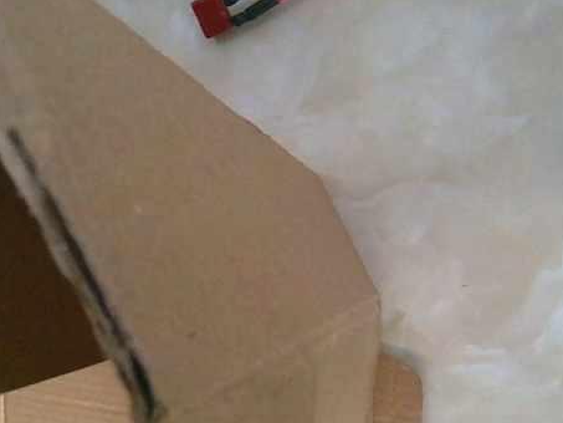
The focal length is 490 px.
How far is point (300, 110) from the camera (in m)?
0.18
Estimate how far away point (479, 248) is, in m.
0.17
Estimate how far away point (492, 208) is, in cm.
16.5
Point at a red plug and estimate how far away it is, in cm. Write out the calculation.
Location: (211, 13)
Edges: (198, 21), (227, 8)
Size in the image = √((227 - 198)² + (21 - 8)²) = 32 px
Real size ≈ 1.2 cm
Depth = focal length × real size / size in the image = 490 × 1.2 / 32 = 18.4 cm
